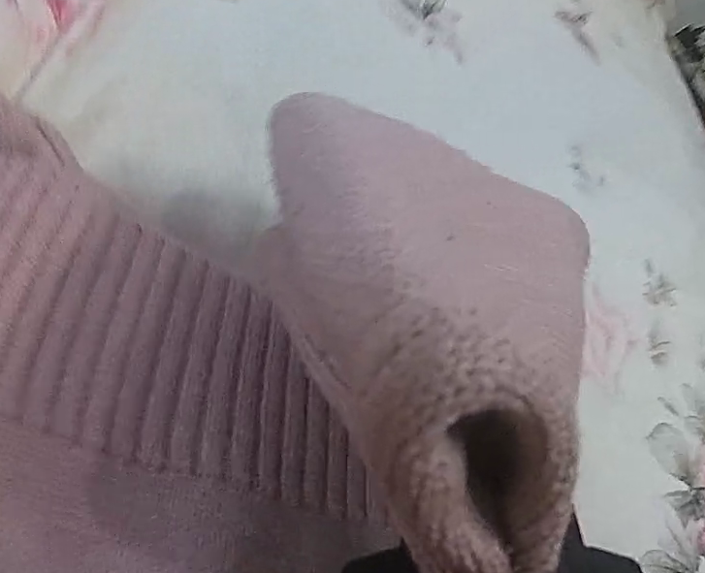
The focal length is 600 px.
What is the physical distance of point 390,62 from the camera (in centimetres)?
34.9

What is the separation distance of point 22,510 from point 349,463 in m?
0.10

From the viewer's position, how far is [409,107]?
334 millimetres

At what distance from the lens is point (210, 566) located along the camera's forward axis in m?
0.15

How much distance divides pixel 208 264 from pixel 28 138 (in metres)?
0.08

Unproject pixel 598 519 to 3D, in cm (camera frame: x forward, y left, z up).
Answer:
(25.1, -11.6, -11.2)

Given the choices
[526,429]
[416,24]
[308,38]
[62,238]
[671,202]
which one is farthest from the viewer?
[671,202]

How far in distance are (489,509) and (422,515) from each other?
0.01 meters

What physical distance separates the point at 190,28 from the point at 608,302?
0.29m

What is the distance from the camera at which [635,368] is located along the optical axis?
0.34m

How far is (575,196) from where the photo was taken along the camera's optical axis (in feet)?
1.25

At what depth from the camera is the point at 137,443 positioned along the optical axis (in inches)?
6.05

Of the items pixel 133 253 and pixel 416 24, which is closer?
pixel 133 253

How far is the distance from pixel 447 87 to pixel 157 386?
0.921 ft

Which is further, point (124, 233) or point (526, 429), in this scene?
point (124, 233)

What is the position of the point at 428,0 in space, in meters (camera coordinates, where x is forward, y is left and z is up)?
(0.420, -0.047, 0.222)

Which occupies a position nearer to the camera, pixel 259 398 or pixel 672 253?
pixel 259 398

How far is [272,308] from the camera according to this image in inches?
8.11

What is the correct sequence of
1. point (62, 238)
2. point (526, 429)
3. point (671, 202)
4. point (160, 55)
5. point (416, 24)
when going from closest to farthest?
point (526, 429) → point (62, 238) → point (160, 55) → point (416, 24) → point (671, 202)

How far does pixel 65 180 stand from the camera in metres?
0.17

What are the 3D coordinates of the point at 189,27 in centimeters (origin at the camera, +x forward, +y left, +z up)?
(26.0, 8.3, 12.4)

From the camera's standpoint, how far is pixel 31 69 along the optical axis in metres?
0.19

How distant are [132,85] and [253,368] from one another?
13.0 cm
